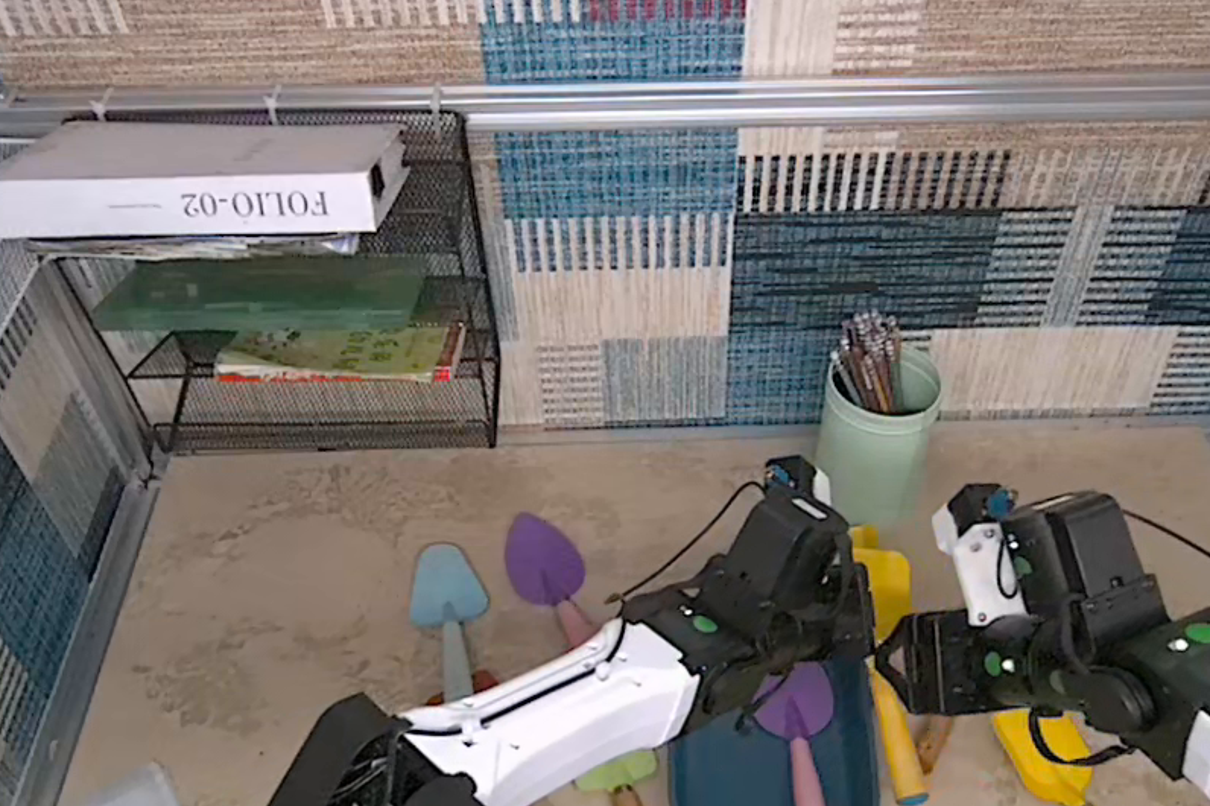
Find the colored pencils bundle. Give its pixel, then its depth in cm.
(868, 353), 105.2 cm
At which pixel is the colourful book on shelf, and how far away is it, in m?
(408, 353), 1.026 m
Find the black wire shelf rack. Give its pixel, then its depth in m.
(385, 345), 1.033 m
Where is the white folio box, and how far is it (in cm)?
(309, 177), 79.9 cm
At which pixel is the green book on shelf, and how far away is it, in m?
(155, 295), 1.003 m
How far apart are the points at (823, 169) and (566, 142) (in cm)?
23.1
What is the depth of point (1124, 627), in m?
0.632
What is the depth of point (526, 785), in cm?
56.4
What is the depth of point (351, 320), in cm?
95.5
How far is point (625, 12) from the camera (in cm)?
91.5
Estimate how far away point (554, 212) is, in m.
1.069
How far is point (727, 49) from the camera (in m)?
0.943
